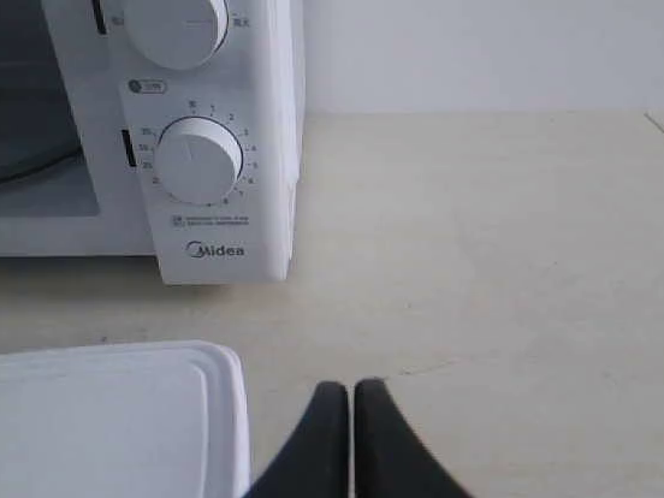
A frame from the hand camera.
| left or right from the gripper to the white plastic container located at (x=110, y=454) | Left. |
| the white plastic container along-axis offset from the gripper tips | 0.153 m. |
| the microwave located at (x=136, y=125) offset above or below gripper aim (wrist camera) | 0.031 m up. |
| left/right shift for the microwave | 0.114 m left. |
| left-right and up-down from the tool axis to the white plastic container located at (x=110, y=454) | 0.124 m left; 0.125 m down. |
